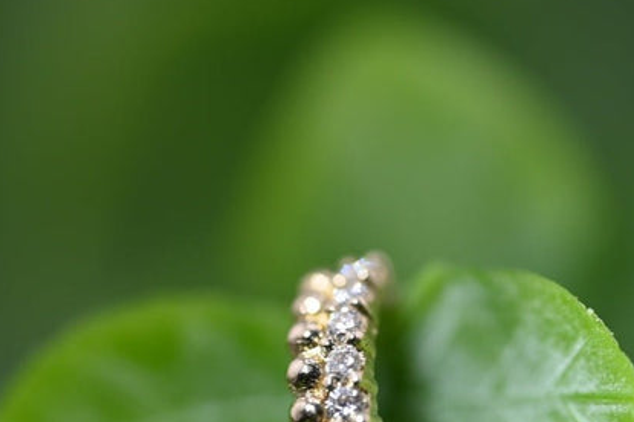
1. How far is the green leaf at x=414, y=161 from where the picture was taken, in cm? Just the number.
7.3
